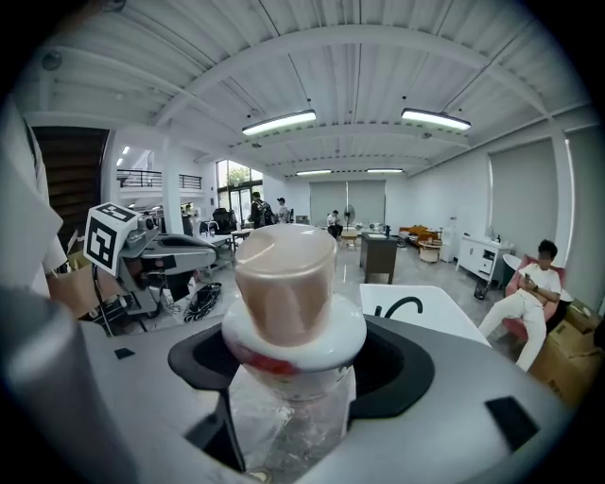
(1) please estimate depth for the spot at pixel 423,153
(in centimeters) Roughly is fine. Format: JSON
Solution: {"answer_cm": 292}
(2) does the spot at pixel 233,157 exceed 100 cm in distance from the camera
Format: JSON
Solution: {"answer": true}
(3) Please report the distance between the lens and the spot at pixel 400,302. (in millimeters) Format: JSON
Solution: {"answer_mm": 467}
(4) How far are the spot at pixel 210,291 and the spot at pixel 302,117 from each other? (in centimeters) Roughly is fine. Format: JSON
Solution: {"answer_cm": 274}
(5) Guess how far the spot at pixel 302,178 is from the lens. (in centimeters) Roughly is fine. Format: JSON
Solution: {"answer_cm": 561}
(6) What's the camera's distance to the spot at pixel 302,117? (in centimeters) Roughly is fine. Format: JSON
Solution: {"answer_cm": 158}
